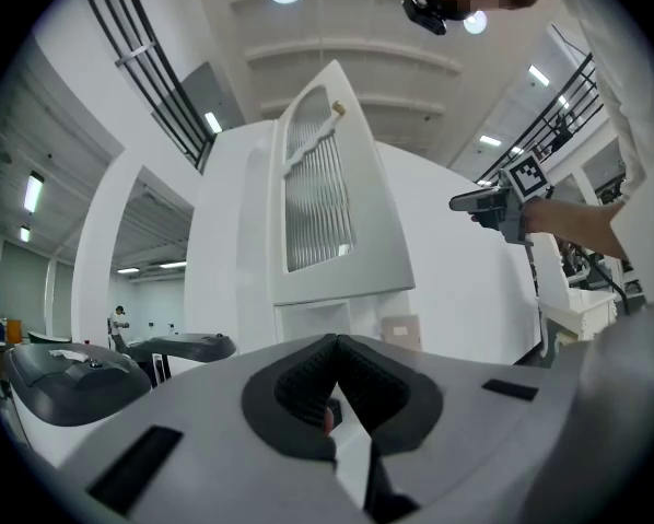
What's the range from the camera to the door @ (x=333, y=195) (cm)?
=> 26.0 centimeters.
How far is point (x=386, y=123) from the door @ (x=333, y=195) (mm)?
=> 6230 millimeters.
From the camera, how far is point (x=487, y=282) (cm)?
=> 118.3 centimeters.
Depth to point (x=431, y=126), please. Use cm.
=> 407.5 centimeters.
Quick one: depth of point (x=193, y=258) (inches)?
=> 56.1 inches.
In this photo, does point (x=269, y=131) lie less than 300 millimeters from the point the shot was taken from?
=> No.
